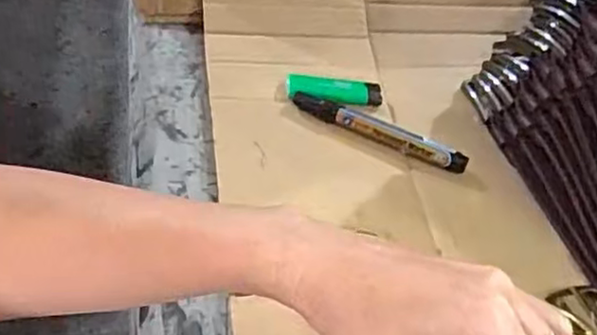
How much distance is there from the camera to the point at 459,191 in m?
0.504

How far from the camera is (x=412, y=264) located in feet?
0.897

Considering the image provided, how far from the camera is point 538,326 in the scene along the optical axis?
0.891ft

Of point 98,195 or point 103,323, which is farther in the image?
point 103,323

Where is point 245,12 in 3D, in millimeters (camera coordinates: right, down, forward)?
(-48, -141, 604)

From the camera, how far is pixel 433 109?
0.568 metres

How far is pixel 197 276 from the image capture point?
11.70 inches

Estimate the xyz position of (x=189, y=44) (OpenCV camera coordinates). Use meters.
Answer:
(-0.096, -0.110, 0.592)

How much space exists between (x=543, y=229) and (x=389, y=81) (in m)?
0.185

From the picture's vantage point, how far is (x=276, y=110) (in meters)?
0.535

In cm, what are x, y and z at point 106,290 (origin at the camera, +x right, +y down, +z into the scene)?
(-9.0, 5.7, 31.1)

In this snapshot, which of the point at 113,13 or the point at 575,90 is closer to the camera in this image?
the point at 575,90

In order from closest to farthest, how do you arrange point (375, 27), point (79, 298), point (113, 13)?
point (79, 298), point (375, 27), point (113, 13)

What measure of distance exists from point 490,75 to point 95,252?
1.255 feet

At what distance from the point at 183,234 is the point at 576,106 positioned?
0.321 m

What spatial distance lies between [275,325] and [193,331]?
48 mm

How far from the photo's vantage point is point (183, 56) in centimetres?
57.9

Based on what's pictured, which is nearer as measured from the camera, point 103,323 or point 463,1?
point 463,1

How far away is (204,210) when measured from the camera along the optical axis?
1.008ft

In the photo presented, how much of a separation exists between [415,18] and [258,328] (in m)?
0.365

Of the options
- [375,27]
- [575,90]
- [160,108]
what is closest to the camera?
[575,90]

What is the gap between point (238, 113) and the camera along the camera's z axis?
0.524 meters

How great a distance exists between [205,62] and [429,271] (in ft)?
1.153
